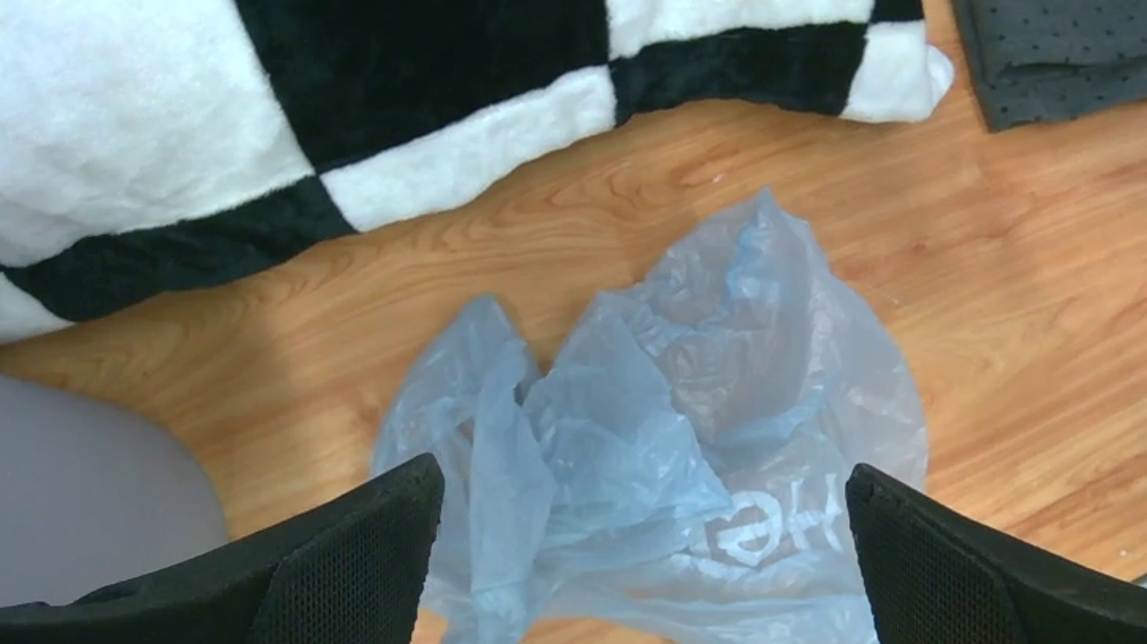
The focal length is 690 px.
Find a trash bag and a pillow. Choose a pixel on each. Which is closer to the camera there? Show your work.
Trash bag: at (647, 465), depth ≈ 31.3 cm
Pillow: at (200, 135), depth ≈ 27.0 cm
Depths: 27.0 < 31.3
Answer: pillow
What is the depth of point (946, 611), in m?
0.101
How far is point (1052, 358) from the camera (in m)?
0.461
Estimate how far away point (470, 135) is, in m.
0.323
